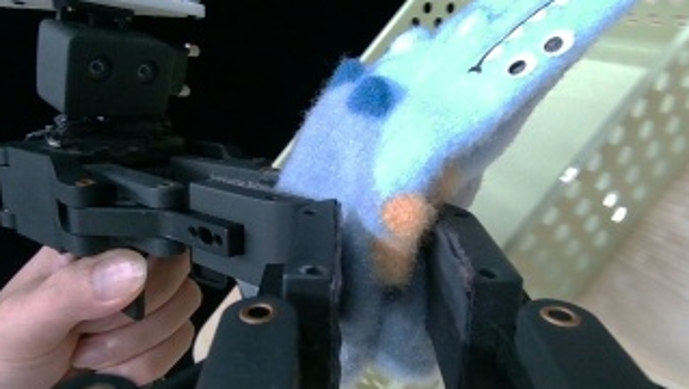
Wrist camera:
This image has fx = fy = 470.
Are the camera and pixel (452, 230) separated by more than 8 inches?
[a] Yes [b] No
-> b
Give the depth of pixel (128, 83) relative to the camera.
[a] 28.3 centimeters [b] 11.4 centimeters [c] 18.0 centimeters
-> c
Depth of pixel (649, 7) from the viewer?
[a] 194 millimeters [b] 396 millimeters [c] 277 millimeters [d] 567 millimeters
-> c
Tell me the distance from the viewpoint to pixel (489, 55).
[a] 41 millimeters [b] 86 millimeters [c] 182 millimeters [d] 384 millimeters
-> b
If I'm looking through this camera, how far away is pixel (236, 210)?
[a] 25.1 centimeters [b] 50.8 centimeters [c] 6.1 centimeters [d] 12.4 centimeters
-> d
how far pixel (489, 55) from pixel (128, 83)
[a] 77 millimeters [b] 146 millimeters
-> b
